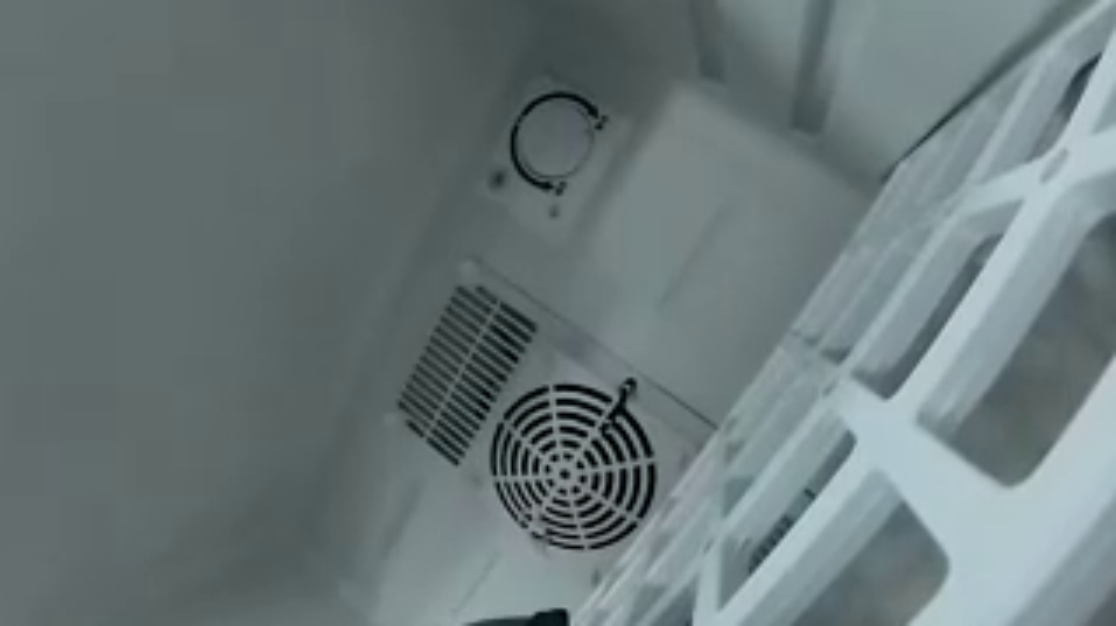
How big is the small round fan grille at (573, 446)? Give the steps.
Real span ≈ 7.5 cm
Opposite edges: (573, 386), (573, 547)
Apparent span = 547 - 386 = 161 px
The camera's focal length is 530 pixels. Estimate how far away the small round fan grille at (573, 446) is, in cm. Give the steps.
Depth = focal length · real span / apparent span = 530 · 7.5 / 161 = 24.7 cm
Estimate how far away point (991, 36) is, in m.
0.074
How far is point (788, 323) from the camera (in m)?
0.204
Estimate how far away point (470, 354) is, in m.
0.245
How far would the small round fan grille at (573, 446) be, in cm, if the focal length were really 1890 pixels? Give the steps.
Depth = focal length · real span / apparent span = 1890 · 7.5 / 161 = 88.0 cm
